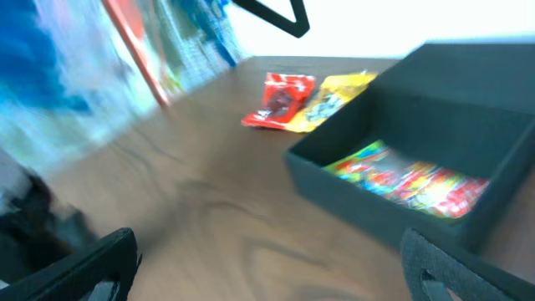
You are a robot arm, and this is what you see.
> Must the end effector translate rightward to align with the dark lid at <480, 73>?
yes
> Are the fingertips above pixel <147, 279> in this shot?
yes
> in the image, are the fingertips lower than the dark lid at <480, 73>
yes
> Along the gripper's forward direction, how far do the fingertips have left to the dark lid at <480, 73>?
27.9 centimetres
